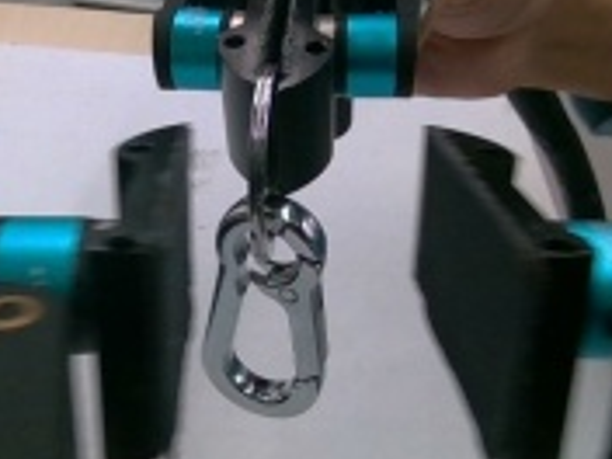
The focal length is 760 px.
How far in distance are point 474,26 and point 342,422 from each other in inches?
6.60

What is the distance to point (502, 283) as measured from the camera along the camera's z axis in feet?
0.292

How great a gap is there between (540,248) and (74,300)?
0.050m

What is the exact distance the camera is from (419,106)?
52.7 centimetres

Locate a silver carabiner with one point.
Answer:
(269, 325)

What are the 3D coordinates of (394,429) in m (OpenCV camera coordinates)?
(0.035, 0.080, 0.319)

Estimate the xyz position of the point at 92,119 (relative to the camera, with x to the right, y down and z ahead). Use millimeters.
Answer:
(-140, -71, 477)

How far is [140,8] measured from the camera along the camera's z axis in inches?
80.95

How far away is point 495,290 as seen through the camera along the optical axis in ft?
0.297

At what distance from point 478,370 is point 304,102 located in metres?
0.056

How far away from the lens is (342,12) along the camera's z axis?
6.06 inches

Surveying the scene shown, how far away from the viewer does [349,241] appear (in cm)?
40.7

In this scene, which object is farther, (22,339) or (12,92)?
(12,92)

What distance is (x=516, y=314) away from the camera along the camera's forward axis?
0.279ft

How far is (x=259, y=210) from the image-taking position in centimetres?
12.3

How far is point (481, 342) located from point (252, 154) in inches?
2.04

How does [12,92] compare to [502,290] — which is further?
[12,92]

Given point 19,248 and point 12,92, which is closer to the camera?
point 19,248
